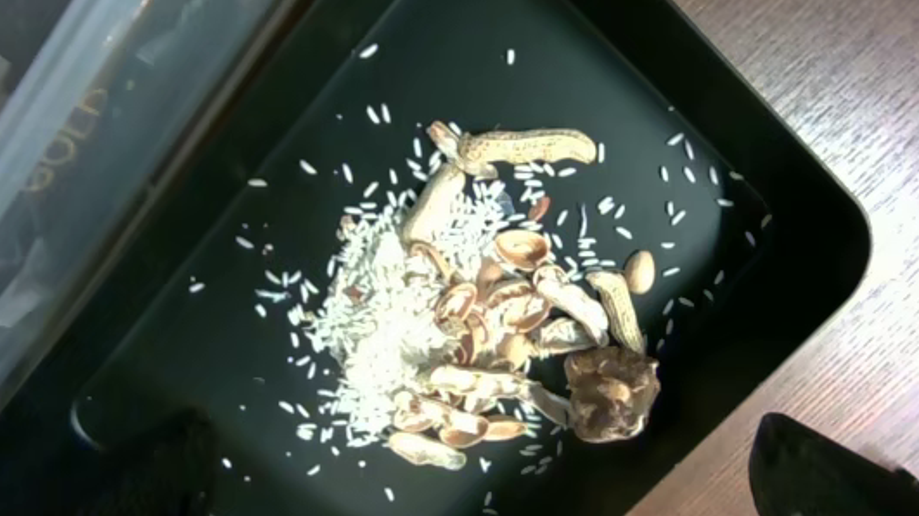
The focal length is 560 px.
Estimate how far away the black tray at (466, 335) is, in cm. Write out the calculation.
Physical size ≈ 19.5 cm
Endpoints: (217, 139), (653, 483)
Apparent size = √((653 - 217)² + (483 - 139)²) = 555 px
Depth = focal length × physical size / apparent size = 560 × 19.5 / 555 = 19.7 cm
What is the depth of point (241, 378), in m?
0.223
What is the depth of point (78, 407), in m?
0.221
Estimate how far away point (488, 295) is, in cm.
21.4
